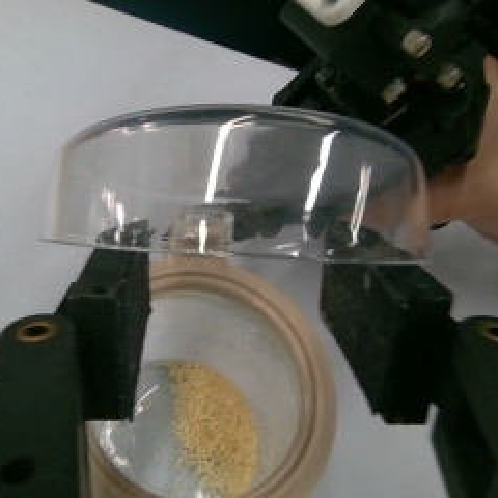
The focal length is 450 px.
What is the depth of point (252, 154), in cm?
6.9
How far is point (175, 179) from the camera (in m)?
0.07
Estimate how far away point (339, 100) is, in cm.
17.6
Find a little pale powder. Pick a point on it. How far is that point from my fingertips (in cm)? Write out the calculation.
Where the fingertips would meet: at (233, 257), depth ≈ 11.2 cm
Little pale powder: at (216, 428), depth ≈ 20.5 cm
Forward = object depth − fingertip depth = 20.5 − 11.2 = 9.3 cm
Right of the fingertips ≈ 0.1 cm
Down from the fingertips ≈ 8.0 cm
Distance = √(forward² + right² + down²) = √(9.3² + 0.1² + 8.0²) = 12.3 cm
